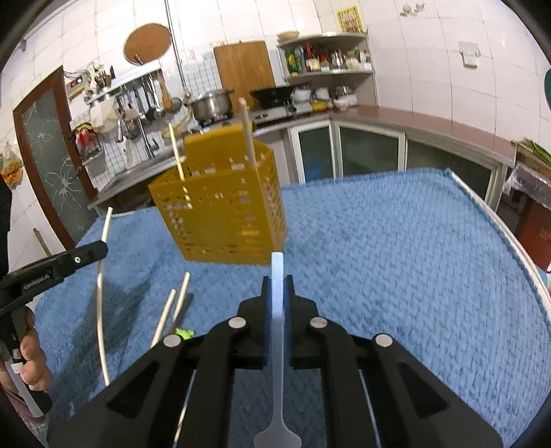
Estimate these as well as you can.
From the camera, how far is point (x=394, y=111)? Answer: The camera is 111 cm from point (x=394, y=111).
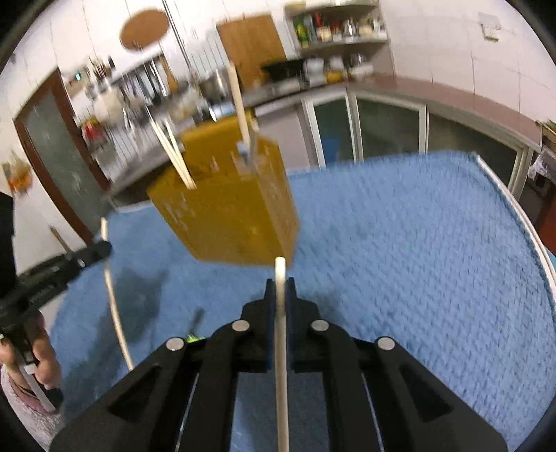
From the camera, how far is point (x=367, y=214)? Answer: The camera is 28 cm from point (x=367, y=214).
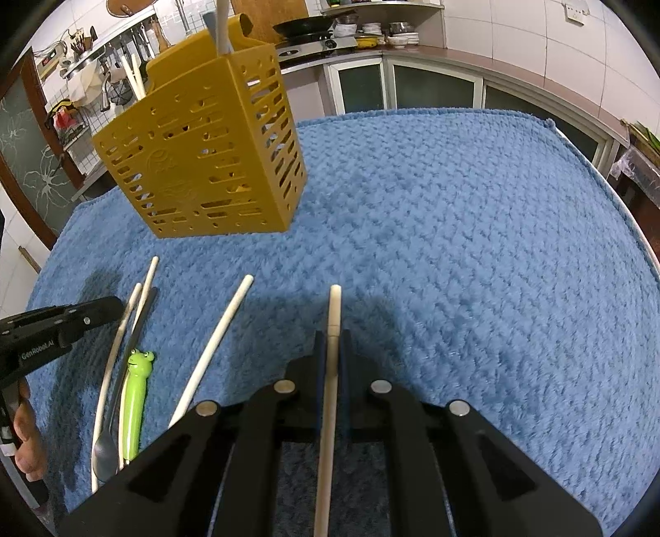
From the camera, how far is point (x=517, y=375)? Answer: The camera is 10 cm from point (x=517, y=375).
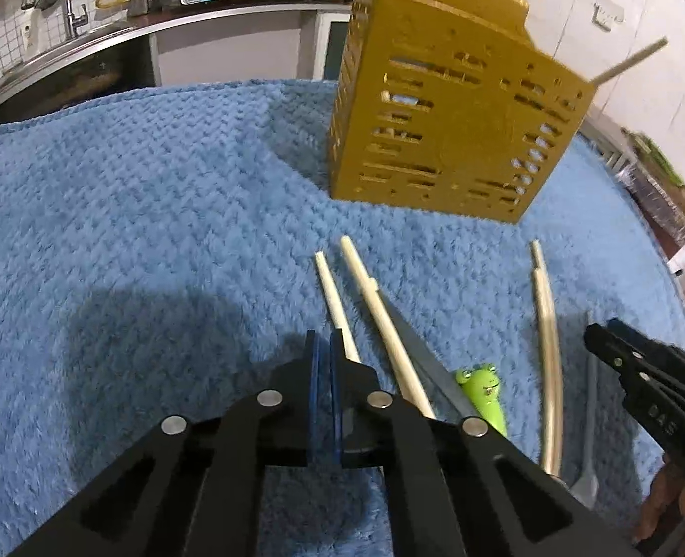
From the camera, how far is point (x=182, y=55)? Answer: The camera is 64 cm from point (x=182, y=55).
